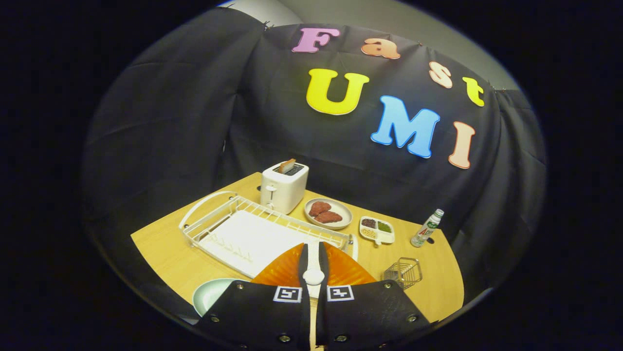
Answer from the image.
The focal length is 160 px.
- the spot at pixel [220, 270] depth value: 0.27 m
- the bottle seen at [428, 227] vs the spot at pixel [249, 139] closest: the bottle seen at [428, 227]
- the spot at pixel [292, 150] distance from lens: 0.85 m
- depth reading for the spot at pixel [200, 120]: 0.66 m
- the spot at pixel [381, 82] depth from viewpoint: 0.64 m
- direct distance the bottle seen at [428, 227]–the spot at pixel [249, 139]: 1.06 m
- distance camera to the spot at pixel [347, 127]: 0.75 m
- the spot at pixel [323, 176] distance to camera: 0.86 m
